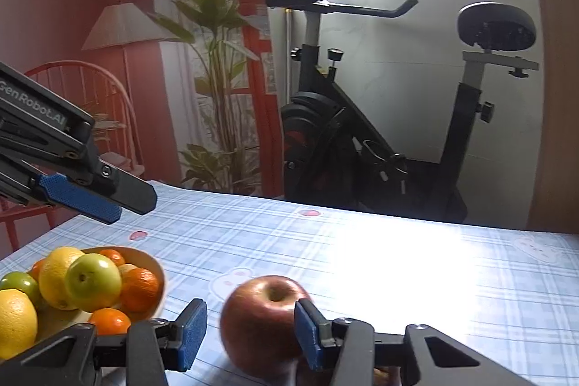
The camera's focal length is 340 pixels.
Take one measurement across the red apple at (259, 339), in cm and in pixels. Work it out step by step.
Real size ≈ 6.4 cm
Edge pixels: (254, 376), (269, 275)
Size in pixels = sqrt((269 - 254)^2 + (376 - 275)^2) = 102 px
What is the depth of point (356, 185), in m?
1.121
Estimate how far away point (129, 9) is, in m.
0.741
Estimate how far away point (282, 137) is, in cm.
115.2
